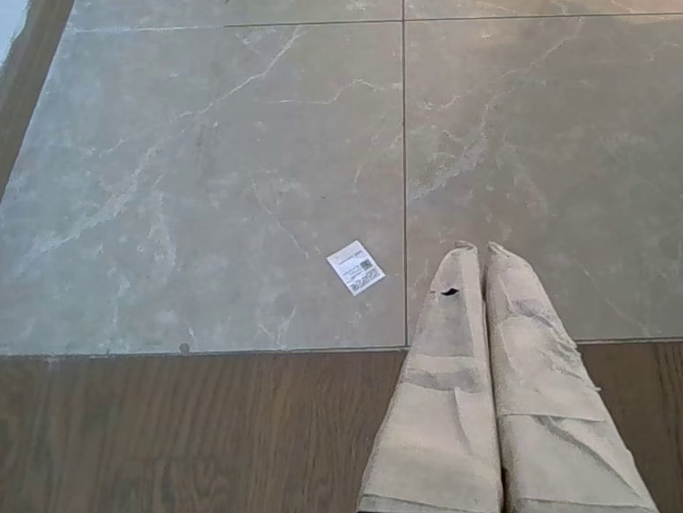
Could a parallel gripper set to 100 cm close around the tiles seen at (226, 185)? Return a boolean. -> true
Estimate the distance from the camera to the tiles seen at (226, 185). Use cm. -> 86.6 cm
